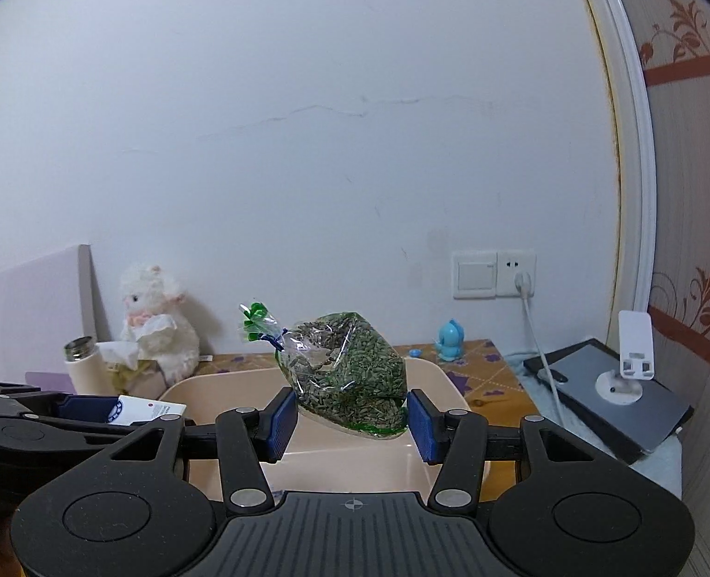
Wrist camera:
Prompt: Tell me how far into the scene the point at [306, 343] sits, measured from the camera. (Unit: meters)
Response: I'd estimate 0.141 m.

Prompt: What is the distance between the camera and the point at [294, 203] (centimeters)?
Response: Looks like 59.8 cm.

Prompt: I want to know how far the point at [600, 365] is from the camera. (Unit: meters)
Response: Depth: 0.537 m.

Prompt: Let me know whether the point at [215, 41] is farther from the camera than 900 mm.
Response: Nope

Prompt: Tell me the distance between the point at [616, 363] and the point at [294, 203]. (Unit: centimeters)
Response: Straight line: 68.9 cm.

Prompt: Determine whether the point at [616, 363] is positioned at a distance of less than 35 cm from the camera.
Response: Nope

